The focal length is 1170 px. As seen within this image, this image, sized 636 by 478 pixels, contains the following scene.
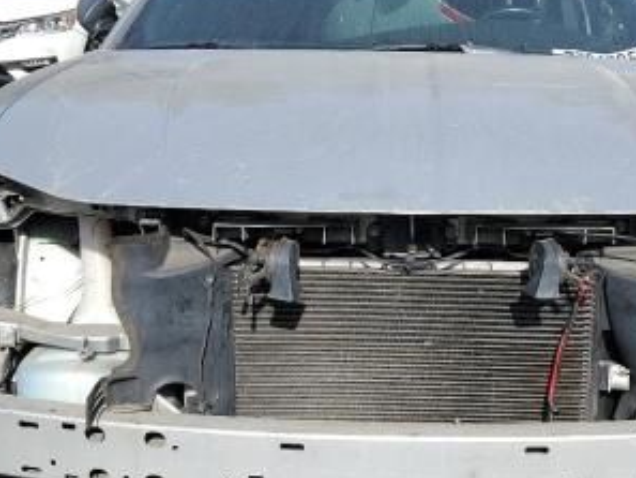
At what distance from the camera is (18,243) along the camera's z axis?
9.13 ft

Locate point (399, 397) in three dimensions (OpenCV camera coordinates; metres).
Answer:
(0.18, 0.35, 2.54)

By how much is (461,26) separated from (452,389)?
1.56 m

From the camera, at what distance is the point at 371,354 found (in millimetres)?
2532

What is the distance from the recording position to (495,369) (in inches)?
99.7

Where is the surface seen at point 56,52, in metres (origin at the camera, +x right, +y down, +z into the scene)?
(-2.67, -1.91, 12.29)

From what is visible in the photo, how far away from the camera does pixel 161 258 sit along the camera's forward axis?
2.59m

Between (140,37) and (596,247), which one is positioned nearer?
(596,247)

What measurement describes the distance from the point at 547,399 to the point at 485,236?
1.29 feet

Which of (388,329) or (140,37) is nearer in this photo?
(388,329)

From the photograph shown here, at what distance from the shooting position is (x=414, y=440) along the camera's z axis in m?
2.33

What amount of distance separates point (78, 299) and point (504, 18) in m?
1.74

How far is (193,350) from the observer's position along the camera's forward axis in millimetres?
2567

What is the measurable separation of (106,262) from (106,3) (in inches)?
87.8

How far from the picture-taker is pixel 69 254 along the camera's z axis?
2827 millimetres

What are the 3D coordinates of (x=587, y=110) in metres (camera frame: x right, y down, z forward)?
(0.64, -0.30, 2.76)

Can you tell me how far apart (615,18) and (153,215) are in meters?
1.97

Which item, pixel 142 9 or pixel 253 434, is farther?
pixel 142 9

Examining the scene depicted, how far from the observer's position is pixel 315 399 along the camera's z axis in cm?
256

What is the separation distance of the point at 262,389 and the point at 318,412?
0.44ft

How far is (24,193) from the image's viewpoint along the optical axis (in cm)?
265
